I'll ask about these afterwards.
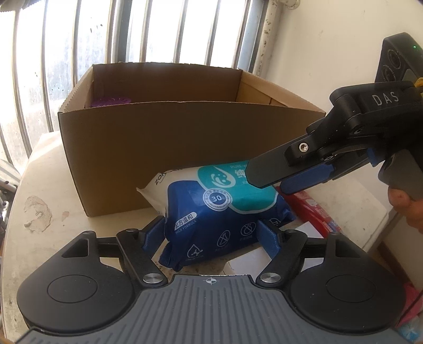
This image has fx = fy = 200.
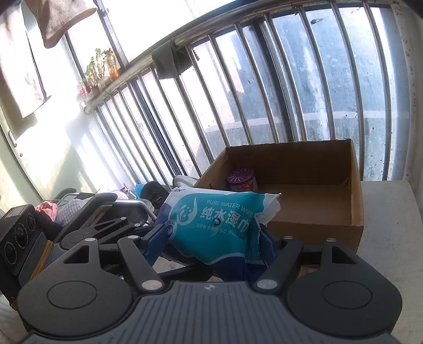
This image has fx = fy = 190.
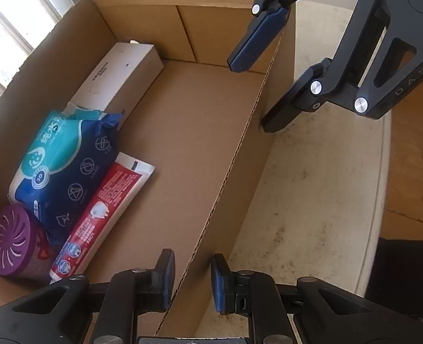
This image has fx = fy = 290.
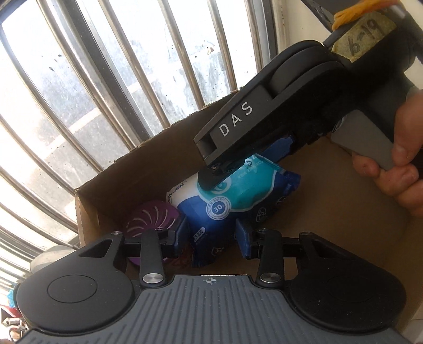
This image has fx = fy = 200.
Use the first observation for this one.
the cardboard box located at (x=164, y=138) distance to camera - 16 centimeters
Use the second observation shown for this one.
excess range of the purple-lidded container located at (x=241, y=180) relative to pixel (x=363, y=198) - 14 centimeters
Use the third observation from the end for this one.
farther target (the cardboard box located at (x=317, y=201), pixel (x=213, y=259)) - the cardboard box located at (x=317, y=201)
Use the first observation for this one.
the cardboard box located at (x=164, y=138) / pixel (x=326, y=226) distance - 19 centimeters
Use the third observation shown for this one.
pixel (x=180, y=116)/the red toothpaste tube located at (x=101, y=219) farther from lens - pixel (x=180, y=116)
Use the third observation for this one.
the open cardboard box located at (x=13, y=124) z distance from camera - 22 centimeters
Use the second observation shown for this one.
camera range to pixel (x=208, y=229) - 12 centimeters
